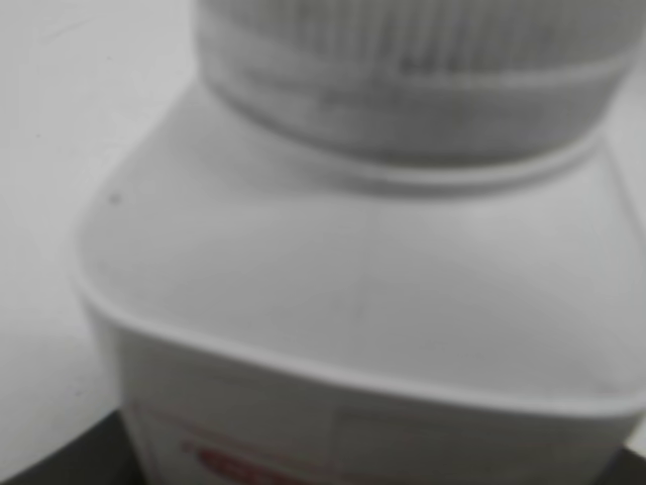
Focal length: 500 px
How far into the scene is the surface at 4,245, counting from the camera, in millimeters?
It's about 156 millimeters away.
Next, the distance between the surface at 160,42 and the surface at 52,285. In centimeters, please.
It comes to 19.3 centimeters.
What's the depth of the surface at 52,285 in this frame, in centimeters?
About 15.0 centimeters.
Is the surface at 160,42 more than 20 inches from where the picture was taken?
nope
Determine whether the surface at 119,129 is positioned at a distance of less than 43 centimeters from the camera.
yep
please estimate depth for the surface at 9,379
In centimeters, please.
It's about 12.3 centimeters away.
